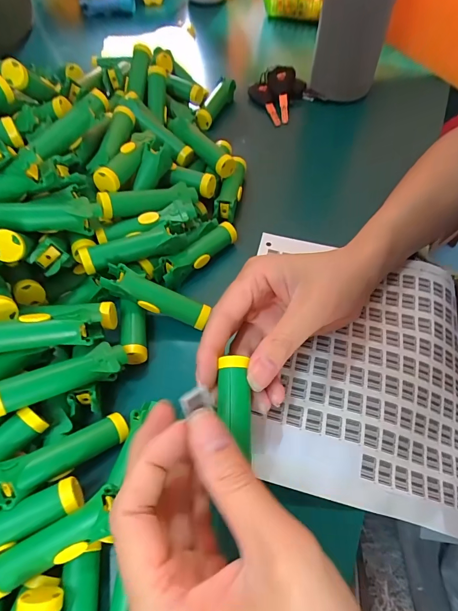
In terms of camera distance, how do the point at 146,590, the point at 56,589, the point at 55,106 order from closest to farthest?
the point at 146,590 < the point at 56,589 < the point at 55,106

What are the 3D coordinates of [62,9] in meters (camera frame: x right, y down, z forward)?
(-0.333, -0.586, 0.768)

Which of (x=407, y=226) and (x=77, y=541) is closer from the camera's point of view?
(x=77, y=541)

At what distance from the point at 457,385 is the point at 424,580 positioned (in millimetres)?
164

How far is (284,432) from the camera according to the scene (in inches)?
8.44

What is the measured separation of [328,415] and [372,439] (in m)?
0.03

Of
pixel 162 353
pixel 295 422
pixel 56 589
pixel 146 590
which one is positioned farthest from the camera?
pixel 162 353

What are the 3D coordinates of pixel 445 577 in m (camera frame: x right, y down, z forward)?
(0.176, 0.221, 0.259)

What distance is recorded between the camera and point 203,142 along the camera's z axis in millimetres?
351

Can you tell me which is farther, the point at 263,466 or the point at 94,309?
the point at 94,309

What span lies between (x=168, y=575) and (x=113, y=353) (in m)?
0.14

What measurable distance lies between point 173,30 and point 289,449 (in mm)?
604

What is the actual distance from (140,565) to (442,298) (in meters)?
0.29

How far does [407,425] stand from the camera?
233 mm

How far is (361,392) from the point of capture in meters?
0.24

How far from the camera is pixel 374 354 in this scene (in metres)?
0.26

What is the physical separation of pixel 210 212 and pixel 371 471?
0.25 metres

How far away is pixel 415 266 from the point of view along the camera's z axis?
305 mm

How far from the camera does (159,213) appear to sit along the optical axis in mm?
290

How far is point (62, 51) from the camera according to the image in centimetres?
67.7

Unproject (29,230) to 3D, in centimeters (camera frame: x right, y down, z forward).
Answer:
(-14.0, -5.1, 25.3)

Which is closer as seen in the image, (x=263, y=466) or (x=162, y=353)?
(x=263, y=466)

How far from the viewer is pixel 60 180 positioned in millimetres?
266
